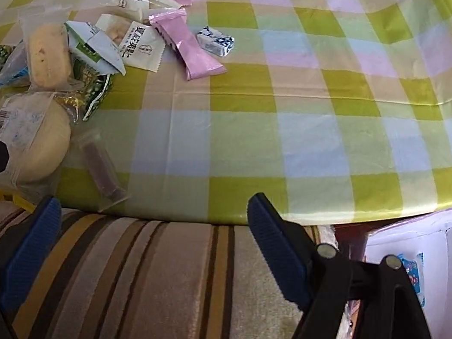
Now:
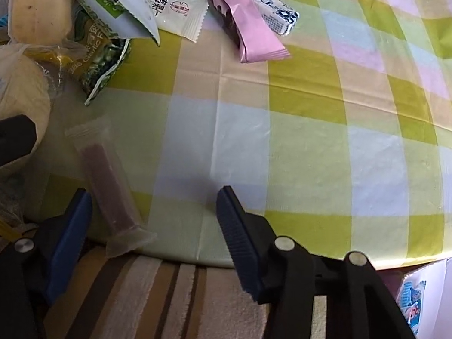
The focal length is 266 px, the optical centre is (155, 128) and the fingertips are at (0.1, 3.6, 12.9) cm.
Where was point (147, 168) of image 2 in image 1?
[126, 157]
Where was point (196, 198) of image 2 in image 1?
[159, 172]
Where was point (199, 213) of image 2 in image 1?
[161, 182]
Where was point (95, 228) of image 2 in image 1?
[90, 197]
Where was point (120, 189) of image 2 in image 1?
[107, 169]
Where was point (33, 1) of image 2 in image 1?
[44, 56]
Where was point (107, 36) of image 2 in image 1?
[94, 75]
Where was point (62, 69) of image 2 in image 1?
[67, 98]
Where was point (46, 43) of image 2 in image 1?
[57, 83]
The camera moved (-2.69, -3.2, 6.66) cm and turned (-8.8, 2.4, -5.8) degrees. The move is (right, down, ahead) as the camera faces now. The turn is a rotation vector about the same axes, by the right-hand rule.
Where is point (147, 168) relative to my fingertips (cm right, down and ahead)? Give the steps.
In image 1: (126, 157)
Lens distortion: small
Corrected for the turn = (126, 157) rotated by (8.8, -2.4, 5.8) degrees = (114, 112)
Disparity in y = 112 - 168 = -56 px
Pixels from centre = 112 - 128 = -16 px
Depth = (focal length * move down - pixels from centre * move ahead) / disparity = (266 * (-3.2) - (-16) * 6.66) / (-56) = (-851.2 - (-106.56)) / (-56) = -744.64 / (-56) = 13.3 cm
Right of the camera = (x - centre x) * depth / focal length = (147 - 155) * 13.3 / 266 = -0.4 cm
Down from the camera = (y - centre y) * depth / focal length = (168 - 128) * 13.3 / 266 = 2.0 cm
From the fingertips = (right, down, depth) - fingertips = (-0.4, 2.0, 13.3) - (0.1, 3.6, 12.9) = (-0.5, -1.6, 0.4) cm
Between the fingers? maybe
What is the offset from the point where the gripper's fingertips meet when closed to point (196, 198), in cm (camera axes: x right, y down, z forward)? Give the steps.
In image 1: (159, 172)
Lens distortion: small
Corrected for the turn = (159, 172) rotated by (8.8, -2.4, 5.8) degrees = (146, 130)
Disparity in y = 130 - 198 = -68 px
Pixels from centre = 130 - 128 = 2 px
Depth = (focal length * move down - pixels from centre * move ahead) / disparity = (266 * (-3.2) - 2 * 6.66) / (-68) = (-851.2 - 13.32) / (-68) = -864.52 / (-68) = 12.7 cm
Right of the camera ≈ 2.1 cm
Down from the camera ≈ 3.5 cm
From the fingertips = (right, down, depth) - fingertips = (2.1, 3.5, 12.7) - (0.1, 3.6, 12.9) = (2.0, -0.1, -0.2) cm
Between the fingers? yes
